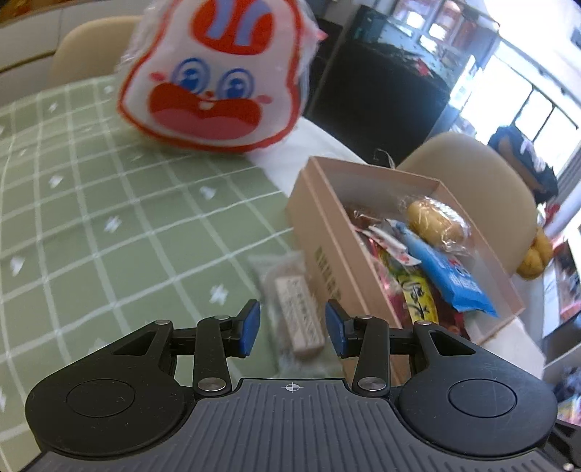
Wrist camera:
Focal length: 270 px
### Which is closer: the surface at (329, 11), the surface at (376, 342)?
The surface at (376, 342) is nearer.

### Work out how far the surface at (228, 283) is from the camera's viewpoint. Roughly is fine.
The camera is 0.20 m from the surface at (228, 283).

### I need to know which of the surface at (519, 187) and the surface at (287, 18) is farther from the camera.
The surface at (519, 187) is farther.

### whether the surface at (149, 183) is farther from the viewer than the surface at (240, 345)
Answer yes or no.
yes

